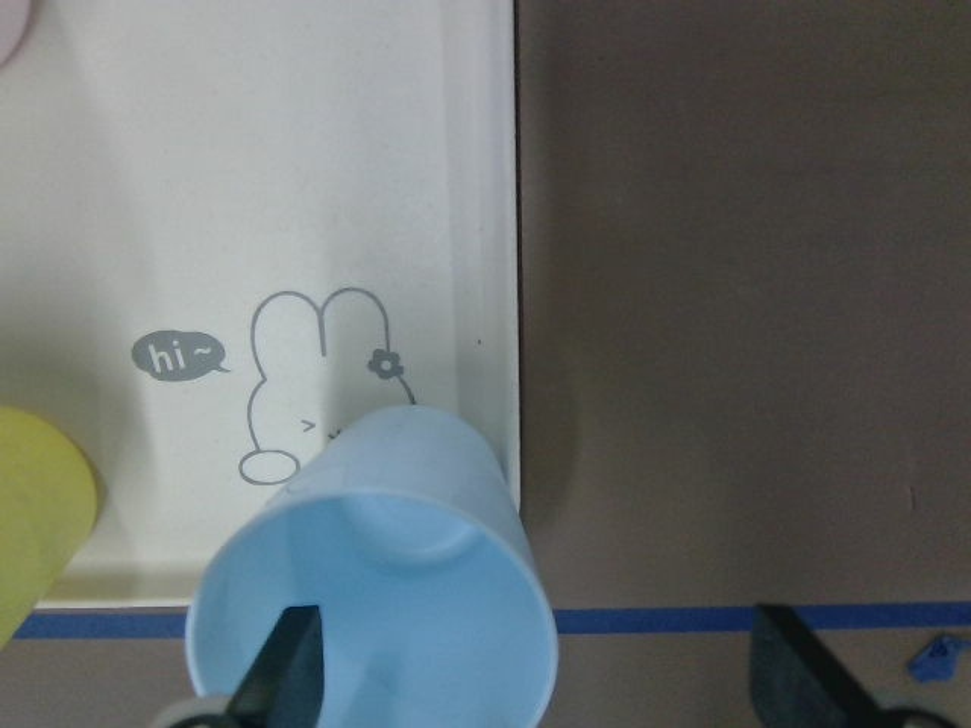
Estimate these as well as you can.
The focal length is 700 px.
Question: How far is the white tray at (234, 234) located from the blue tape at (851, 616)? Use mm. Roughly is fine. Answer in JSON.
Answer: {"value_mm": 234}

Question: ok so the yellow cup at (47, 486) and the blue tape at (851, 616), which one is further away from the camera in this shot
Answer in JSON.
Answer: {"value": "blue tape"}

